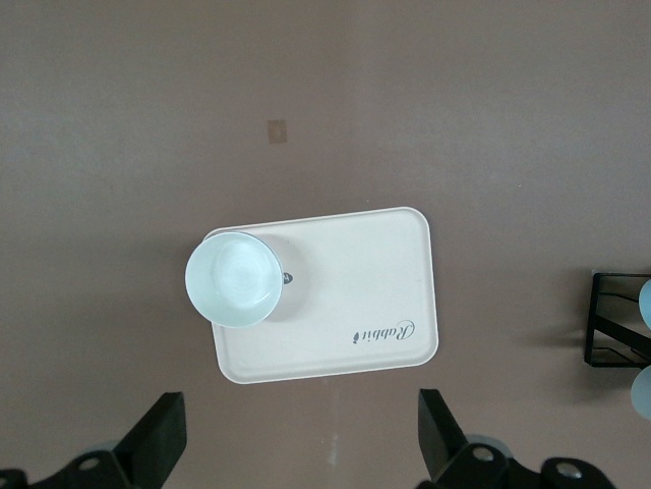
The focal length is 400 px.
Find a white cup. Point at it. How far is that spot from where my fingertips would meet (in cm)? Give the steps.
Where the fingertips would meet: at (303, 398), depth ≈ 16.4 cm
White cup: at (236, 277), depth ≈ 52.2 cm
Forward = object depth - fingertip depth = 52.2 - 16.4 = 35.8 cm
Right of the fingertips ≈ -11.2 cm
Down from the fingertips ≈ -2.4 cm
Straight-line distance = √(forward² + right² + down²) = √(35.8² + (-11.2)² + (-2.4)²) = 37.6 cm
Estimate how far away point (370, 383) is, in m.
0.559
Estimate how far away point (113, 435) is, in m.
0.576
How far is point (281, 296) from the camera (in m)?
0.542
